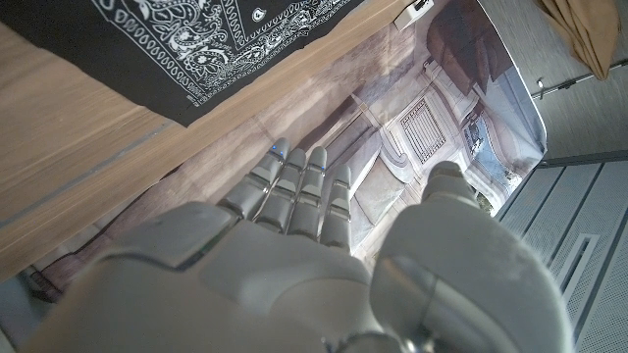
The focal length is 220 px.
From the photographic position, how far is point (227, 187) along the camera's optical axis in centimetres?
61.8

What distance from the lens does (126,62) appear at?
20.2 cm

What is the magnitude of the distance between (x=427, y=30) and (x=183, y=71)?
1018mm

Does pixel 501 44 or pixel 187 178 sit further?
pixel 501 44

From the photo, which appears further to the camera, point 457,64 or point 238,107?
point 457,64

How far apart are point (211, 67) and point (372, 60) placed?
2.172 feet

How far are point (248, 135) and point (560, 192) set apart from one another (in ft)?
7.28

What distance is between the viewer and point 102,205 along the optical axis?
1.510 feet

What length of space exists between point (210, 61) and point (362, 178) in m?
0.56

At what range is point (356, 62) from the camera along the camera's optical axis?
0.77m

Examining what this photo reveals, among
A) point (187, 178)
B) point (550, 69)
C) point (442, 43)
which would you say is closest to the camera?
point (187, 178)

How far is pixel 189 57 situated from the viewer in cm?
25.6

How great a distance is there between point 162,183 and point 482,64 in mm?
1318

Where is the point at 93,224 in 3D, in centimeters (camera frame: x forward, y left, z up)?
(53.1, 54.8, -9.0)

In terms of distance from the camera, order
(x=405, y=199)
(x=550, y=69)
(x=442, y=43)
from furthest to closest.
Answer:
(x=550, y=69) > (x=442, y=43) > (x=405, y=199)

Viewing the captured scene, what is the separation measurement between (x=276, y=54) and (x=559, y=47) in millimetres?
2131

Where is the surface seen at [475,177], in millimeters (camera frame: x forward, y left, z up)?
(916, -662, 25)

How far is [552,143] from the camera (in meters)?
1.77

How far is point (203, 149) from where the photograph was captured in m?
0.60

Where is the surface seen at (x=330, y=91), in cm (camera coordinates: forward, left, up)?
(73.3, -4.1, 28.9)

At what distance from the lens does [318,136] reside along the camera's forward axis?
2.307 feet

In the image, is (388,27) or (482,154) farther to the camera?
(482,154)

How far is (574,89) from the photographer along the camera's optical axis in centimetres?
152.3
